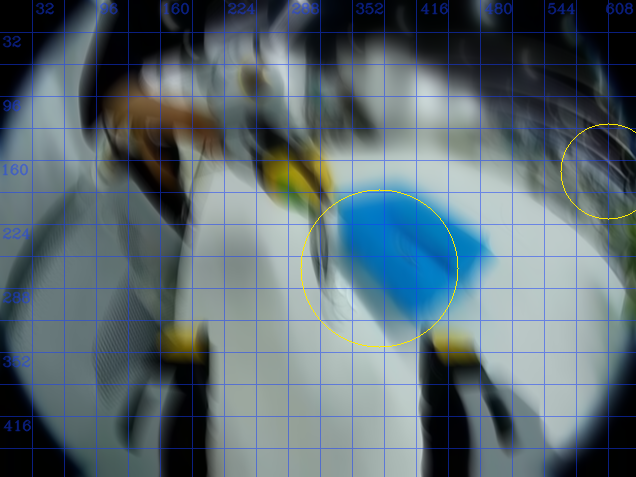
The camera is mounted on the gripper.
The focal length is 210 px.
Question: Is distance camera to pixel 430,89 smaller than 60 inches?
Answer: No.

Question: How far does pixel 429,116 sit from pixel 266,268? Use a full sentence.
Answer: Going straight from pixel 266,268 to pixel 429,116 covers 227.5 inches.

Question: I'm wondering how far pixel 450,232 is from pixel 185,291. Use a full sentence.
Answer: The distance separating pixel 185,291 and pixel 450,232 is roughly 12.8 inches.

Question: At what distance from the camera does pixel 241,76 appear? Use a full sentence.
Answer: Pixel 241,76 is at a depth of 5.2 inches.

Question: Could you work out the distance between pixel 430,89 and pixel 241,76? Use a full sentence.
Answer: The vector from pixel 430,89 to pixel 241,76 has a length of 231.3 inches.

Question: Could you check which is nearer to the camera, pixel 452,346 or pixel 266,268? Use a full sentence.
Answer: Between pixel 452,346 and pixel 266,268, the one closer to the camera is pixel 452,346.

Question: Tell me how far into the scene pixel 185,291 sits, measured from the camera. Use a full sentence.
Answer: Along the camera's viewing axis, pixel 185,291 is 7.8 inches out.

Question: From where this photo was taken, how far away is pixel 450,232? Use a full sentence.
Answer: The depth of pixel 450,232 is 8.9 inches.

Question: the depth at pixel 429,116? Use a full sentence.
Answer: In camera coordinates, pixel 429,116 has a depth of 161.0 inches.

